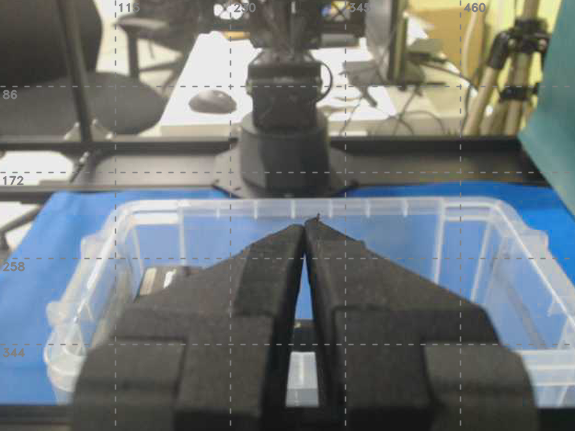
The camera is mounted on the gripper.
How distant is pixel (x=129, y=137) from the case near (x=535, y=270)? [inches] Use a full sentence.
From the case near (x=535, y=270) to pixel (x=129, y=137) it is 28.1 in.
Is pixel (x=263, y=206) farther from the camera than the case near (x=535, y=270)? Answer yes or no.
yes
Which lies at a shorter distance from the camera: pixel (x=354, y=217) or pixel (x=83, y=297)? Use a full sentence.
Of the two, pixel (x=354, y=217) and pixel (x=83, y=297), the one nearest the camera is pixel (x=83, y=297).
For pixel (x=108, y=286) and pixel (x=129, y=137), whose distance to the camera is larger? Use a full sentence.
Of the two, pixel (x=108, y=286) and pixel (x=129, y=137), the farther is pixel (x=129, y=137).
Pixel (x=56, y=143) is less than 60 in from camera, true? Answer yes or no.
yes
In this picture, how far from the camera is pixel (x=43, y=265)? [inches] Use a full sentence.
As far as I can tell, pixel (x=43, y=265) is 26.5 in from the camera.
